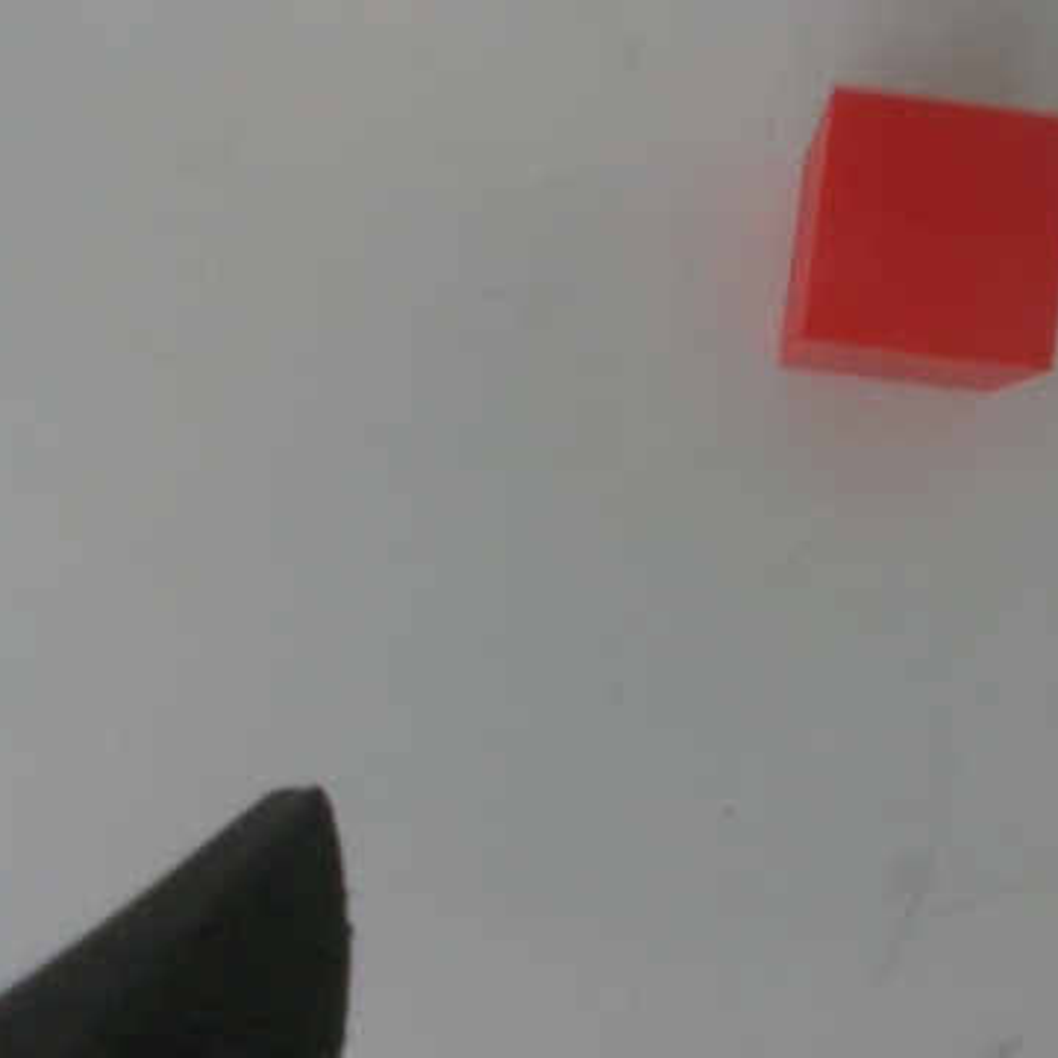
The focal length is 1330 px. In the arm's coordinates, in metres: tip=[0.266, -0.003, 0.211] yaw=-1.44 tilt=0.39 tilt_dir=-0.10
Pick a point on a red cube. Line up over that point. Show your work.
Red cube: pixel (933, 239)
Spot straight below the gripper: (666, 676)
Error right in the picture ≈ 0.051 m
Error up in the picture ≈ 0.088 m
Picture right, in the arm's axes = (cos(yaw), sin(yaw)) = (cos(-1.44), sin(-1.44)) = (0.130, -0.991)
Picture up, in the arm's axes = (-sin(yaw), cos(yaw)) = (0.991, 0.130)
Move = error right * picture right + error up * picture up = 0.051 * (0.130, -0.991) + 0.088 * (0.991, 0.130) = (0.094, -0.039) m
New position = tip + move = (0.266, -0.003) + (0.094, -0.039) = (0.360, -0.042) m
Length of the move = sqrt(0.094^2 + (-0.039)^2) = 0.102 m
Lined up before moving (within 0.02 m)? 0.102 >= 0.02, so no
